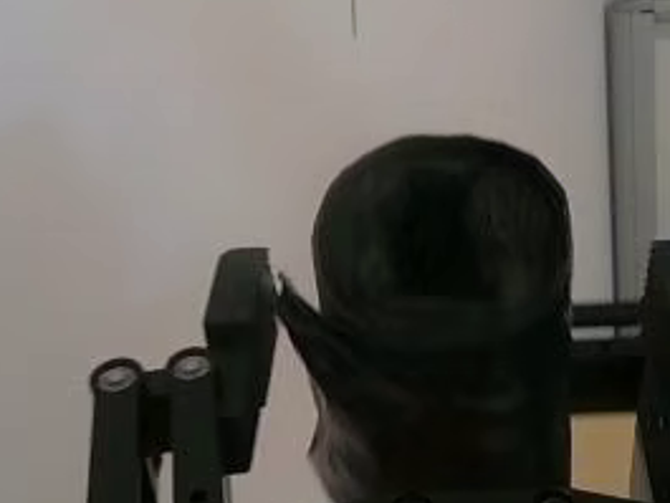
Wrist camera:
As seen in the photo, which lies farther from the camera: the point at (658, 208) or the point at (408, 54)? Reply in plain English. The point at (658, 208) sits farther back.
Is the point at (46, 132) or is the point at (233, 61) the farther one from the camera? Reply in plain English. The point at (233, 61), I'd say.
What is the distance between the camera and the point at (163, 29)? A rough figure will do. Reply in plain English. Depth: 0.26 m.
Report the depth value at the point at (158, 241). A rough figure will do. Reply in plain English. Close to 0.27 m.
Need depth of the point at (152, 87) from the camera. A rough figure will do. Reply in plain English. It's 0.26 m away.
